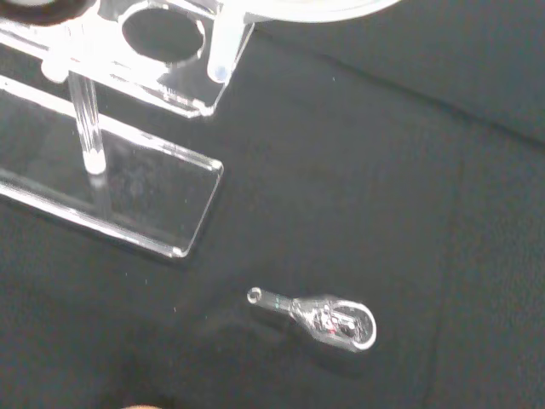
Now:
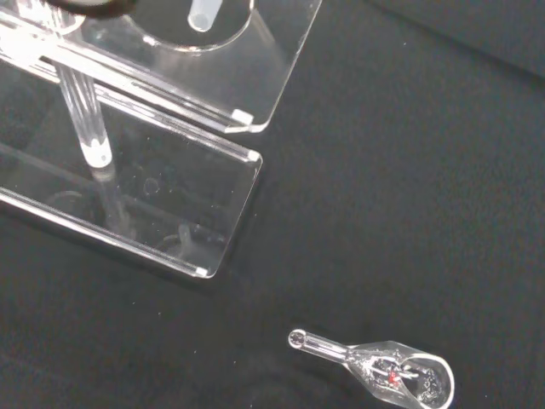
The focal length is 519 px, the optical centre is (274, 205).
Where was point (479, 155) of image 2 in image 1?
[394, 161]
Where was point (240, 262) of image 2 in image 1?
[208, 242]
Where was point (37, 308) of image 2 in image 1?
[49, 278]
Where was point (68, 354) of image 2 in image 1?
[74, 312]
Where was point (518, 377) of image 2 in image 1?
[428, 325]
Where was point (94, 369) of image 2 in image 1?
[95, 323]
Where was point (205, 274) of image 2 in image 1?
[180, 252]
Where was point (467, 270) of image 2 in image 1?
[386, 246]
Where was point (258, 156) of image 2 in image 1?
[220, 164]
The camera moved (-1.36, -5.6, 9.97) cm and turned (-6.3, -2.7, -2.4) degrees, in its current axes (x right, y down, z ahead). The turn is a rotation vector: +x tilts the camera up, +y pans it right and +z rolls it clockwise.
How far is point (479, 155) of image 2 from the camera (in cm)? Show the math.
Match in image 1: (394, 161)
Lens distortion: small
Corrected for the turn = (394, 161) rotated by (6.3, 2.7, 2.4) degrees = (425, 108)
Parallax in x = 425 - 479 = -54 px
Pixels from centre = 425 - 274 = 151 px
Depth = (focal length * move right - pixels from centre * move ahead) / parallax = (519 * (-1.36) - 151 * 9.97) / (-54) = (-705.84 - 1505.47) / (-54) = -2211.31 / (-54) = 41.0 cm
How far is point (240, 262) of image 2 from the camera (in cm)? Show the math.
Match in image 1: (208, 242)
Lens distortion: small
Corrected for the turn = (208, 242) rotated by (6.3, 2.7, 2.4) degrees = (233, 183)
Parallax in y = 183 - 262 = -79 px
Pixels from centre = 183 - 205 = -22 px
Depth = (focal length * move down - pixels from centre * move ahead) / parallax = (519 * (-5.6) - (-22) * 9.97) / (-79) = (-2906.4 - (-219.34)) / (-79) = -2687.06 / (-79) = 34.0 cm
